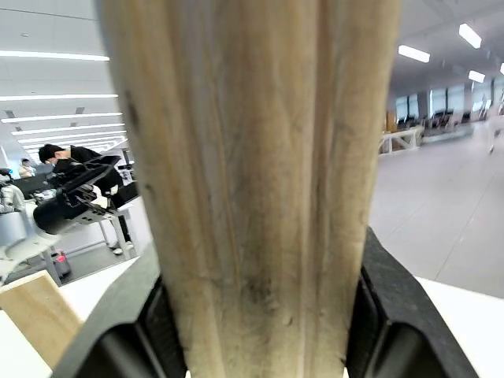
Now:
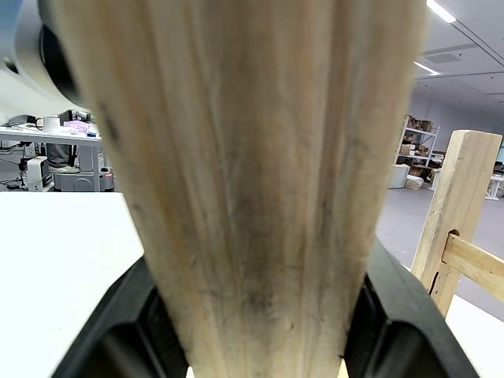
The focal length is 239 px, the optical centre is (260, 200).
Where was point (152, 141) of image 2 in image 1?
moved
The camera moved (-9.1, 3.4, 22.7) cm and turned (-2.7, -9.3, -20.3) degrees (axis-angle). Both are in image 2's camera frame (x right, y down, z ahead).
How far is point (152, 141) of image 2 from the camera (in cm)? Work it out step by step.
Match in image 1: it moved, so can't triangulate
Depth ≈ 5.0 cm
